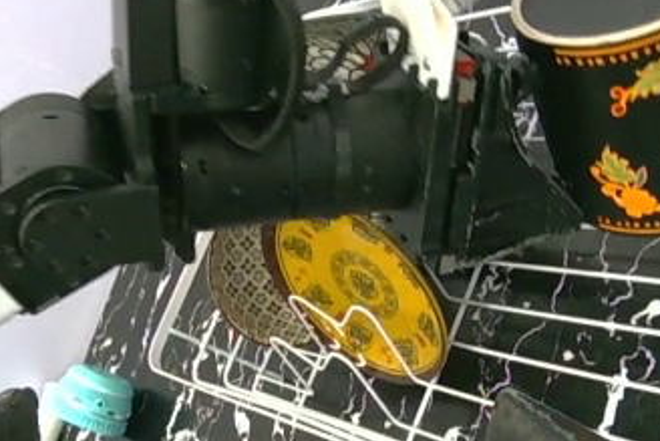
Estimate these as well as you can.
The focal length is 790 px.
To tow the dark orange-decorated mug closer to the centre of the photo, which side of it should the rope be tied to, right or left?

left

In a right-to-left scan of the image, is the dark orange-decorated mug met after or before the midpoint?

before

